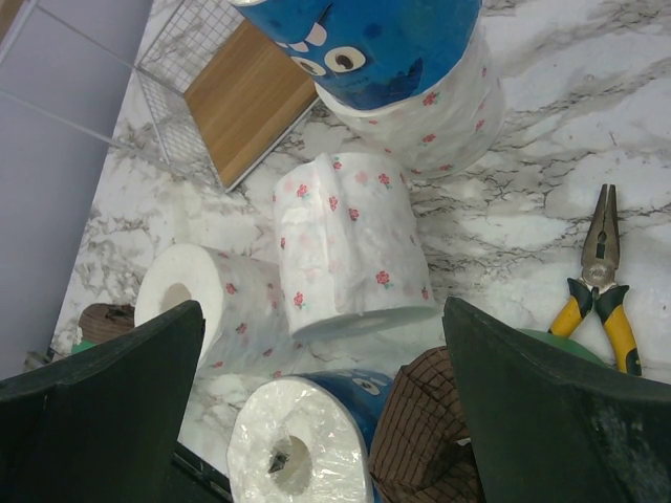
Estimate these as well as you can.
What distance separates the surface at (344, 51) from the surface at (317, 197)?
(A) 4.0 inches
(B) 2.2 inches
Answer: A
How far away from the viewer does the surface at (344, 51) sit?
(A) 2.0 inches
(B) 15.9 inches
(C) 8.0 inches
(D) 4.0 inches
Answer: C
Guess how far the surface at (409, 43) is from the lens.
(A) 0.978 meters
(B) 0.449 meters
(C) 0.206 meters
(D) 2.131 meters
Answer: C
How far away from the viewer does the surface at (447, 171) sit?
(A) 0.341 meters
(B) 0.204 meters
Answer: A
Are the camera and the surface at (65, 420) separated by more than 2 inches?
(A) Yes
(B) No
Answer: A
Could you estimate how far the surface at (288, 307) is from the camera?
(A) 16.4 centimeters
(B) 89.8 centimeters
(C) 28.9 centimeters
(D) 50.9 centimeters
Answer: C
